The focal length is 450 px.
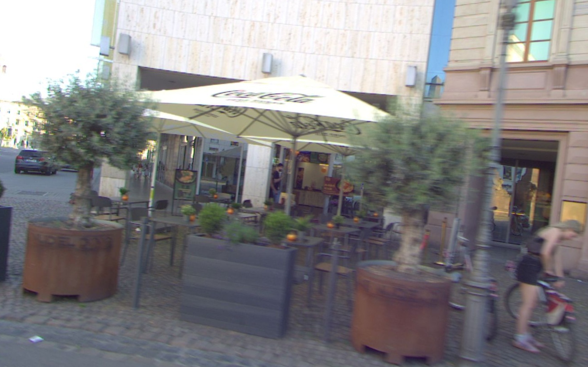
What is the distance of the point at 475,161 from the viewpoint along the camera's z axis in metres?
3.94

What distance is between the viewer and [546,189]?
14498 millimetres

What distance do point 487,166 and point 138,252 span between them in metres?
6.07

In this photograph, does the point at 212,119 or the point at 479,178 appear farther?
the point at 212,119

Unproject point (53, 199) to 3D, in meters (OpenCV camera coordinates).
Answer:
(-7.49, 0.48, 14.62)

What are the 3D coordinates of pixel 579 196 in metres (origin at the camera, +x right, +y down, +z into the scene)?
(6.71, 0.30, 10.10)

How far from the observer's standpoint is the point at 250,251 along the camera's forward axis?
442 centimetres

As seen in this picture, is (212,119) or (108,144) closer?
(108,144)

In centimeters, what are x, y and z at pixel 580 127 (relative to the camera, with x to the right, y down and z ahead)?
(675, -127, 1017)

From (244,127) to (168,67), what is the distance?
6547 millimetres

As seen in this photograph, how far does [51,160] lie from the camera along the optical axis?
479cm

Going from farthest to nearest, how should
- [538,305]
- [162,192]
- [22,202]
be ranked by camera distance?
1. [162,192]
2. [22,202]
3. [538,305]

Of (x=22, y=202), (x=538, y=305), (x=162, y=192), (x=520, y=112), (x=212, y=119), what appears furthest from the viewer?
(x=162, y=192)

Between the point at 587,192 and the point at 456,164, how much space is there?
8.03m

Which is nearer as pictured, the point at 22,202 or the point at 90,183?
the point at 90,183

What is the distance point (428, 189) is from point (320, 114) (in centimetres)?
176

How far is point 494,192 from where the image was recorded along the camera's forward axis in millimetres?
4023

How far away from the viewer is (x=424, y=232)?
168 inches

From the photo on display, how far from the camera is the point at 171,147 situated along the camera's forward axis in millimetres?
26500

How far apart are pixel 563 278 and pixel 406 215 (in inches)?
86.4

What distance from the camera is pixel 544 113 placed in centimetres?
1074

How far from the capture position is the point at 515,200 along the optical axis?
14894 millimetres

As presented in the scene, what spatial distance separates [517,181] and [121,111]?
13.8 meters
